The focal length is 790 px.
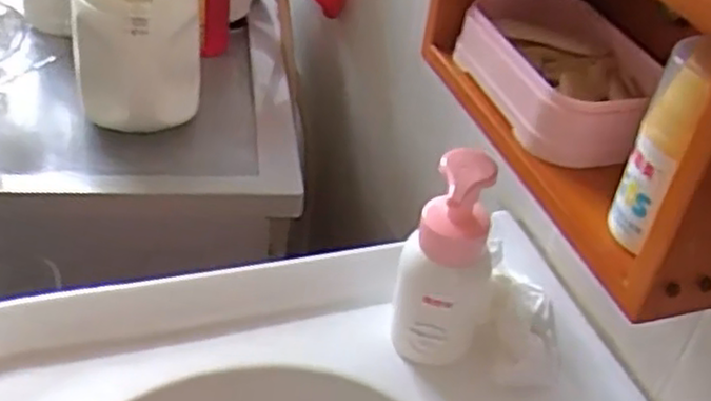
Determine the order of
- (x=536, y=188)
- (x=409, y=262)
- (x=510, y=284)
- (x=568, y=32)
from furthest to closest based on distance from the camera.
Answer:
(x=510, y=284)
(x=409, y=262)
(x=568, y=32)
(x=536, y=188)

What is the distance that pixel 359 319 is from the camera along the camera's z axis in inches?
23.38

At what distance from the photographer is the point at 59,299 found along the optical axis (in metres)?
0.562

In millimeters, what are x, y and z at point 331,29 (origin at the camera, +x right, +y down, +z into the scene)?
(-31, -219, 1008)

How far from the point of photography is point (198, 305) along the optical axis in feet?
1.907

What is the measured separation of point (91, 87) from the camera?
0.783m

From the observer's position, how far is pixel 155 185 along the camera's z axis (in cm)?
75.9

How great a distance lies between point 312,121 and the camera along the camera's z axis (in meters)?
1.063

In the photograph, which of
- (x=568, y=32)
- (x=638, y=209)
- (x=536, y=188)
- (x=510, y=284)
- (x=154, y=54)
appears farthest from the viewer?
(x=154, y=54)

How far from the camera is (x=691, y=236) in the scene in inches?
12.65

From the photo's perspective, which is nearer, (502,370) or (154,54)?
(502,370)

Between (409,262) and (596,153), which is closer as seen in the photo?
(596,153)

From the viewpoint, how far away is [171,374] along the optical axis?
1.789 feet

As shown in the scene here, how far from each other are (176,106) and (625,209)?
1.748ft

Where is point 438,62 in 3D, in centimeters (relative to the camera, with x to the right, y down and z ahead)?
(5.2, -8.6, 49.5)

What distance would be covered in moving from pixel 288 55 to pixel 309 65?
0.035 meters

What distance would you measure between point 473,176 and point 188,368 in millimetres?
239

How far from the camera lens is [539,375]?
0.562 m

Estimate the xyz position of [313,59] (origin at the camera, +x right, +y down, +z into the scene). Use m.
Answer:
(-0.056, -0.186, 1.043)

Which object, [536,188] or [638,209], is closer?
[638,209]

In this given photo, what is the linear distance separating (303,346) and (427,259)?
11.8 cm

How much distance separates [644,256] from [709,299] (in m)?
0.041

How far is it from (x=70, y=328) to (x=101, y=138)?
0.999ft
